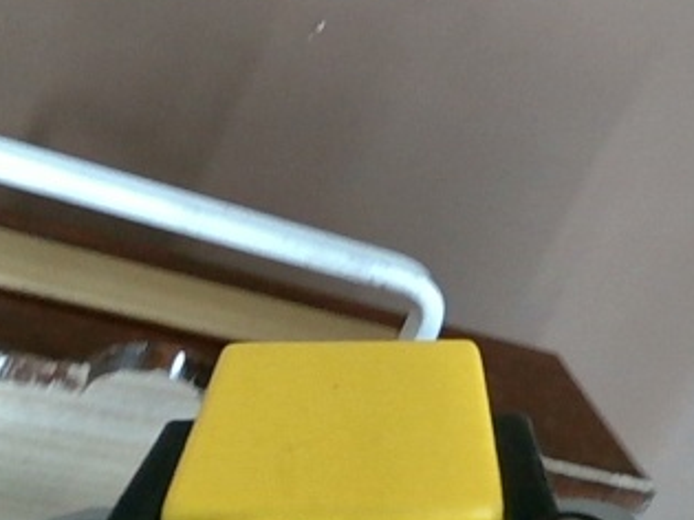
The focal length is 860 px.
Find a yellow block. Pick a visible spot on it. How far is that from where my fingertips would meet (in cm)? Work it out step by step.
Where the fingertips would meet: pixel (345, 457), depth ≈ 16.4 cm
Yellow block: pixel (335, 501), depth ≈ 11.8 cm
Forward = object depth - fingertip depth = 11.8 - 16.4 = -4.6 cm
Right of the fingertips ≈ 0.2 cm
Down from the fingertips ≈ -1.1 cm
Distance = √(forward² + right² + down²) = √((-4.6)² + 0.2² + (-1.1)²) = 4.7 cm
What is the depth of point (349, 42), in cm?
38.6
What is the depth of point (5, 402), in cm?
26.6
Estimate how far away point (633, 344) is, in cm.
50.0
